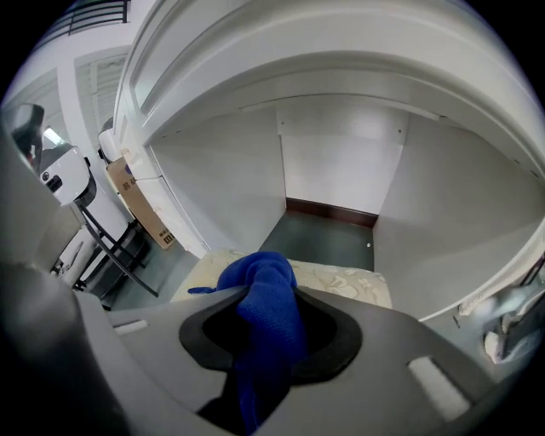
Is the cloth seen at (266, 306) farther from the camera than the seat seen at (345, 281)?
No
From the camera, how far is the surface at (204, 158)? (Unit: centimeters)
29.6 cm
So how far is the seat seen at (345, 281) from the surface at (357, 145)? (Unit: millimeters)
605 mm
